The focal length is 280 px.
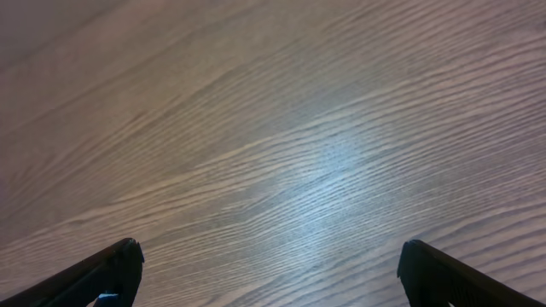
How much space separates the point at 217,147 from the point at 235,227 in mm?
109

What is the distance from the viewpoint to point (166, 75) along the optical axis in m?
0.437

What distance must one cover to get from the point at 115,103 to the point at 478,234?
0.520 m

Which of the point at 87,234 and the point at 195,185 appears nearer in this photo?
the point at 195,185

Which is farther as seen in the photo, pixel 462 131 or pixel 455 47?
pixel 455 47

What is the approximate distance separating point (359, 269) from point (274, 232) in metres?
0.100

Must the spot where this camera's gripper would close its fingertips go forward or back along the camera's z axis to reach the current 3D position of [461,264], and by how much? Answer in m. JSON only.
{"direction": "back", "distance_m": 0.023}

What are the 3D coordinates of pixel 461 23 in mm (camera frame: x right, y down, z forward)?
(225, -152, 323)

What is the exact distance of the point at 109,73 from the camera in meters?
0.477

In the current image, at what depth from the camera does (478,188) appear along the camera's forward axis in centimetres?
27.6

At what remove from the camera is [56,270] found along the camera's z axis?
40.2cm

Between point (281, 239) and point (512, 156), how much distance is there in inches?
9.99

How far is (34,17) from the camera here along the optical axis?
503 millimetres

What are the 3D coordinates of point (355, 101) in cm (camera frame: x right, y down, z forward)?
(10.3, -6.3, 33.7)

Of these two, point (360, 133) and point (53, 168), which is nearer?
point (360, 133)

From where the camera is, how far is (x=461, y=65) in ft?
1.021

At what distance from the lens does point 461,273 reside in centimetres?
6.7

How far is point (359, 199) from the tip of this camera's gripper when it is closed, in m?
0.234

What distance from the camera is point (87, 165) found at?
43.7cm

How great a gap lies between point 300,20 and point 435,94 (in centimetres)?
20.3

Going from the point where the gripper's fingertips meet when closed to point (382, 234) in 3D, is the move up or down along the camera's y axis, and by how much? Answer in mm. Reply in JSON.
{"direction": "down", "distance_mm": 52}

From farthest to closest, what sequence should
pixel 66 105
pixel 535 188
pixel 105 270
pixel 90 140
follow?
pixel 66 105
pixel 90 140
pixel 535 188
pixel 105 270

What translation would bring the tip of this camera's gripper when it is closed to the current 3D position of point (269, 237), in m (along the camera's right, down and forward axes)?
(-0.001, 0.065, 0.231)

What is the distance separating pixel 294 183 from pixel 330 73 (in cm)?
14.9

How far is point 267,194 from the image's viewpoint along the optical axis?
13.36 inches

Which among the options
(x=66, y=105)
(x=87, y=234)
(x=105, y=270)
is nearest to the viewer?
(x=105, y=270)

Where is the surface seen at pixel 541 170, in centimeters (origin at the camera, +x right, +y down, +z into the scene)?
(26.1, 1.8, 26.5)
